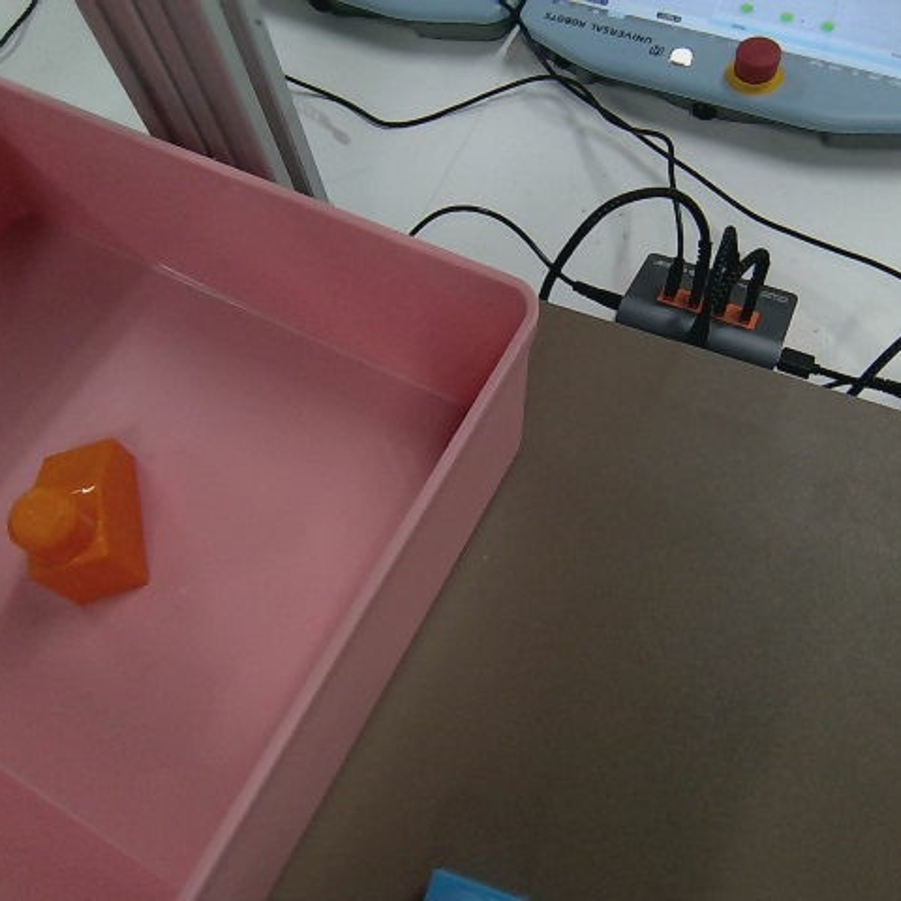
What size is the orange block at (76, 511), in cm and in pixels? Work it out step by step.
Actual size: about 6.2 cm
Opposite edges: (59, 455), (102, 595)
Size in the image = sqrt((102 - 59)^2 + (595 - 455)^2) = 146 px
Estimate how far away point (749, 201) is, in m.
0.568
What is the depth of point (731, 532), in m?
0.362
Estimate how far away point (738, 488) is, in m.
0.370
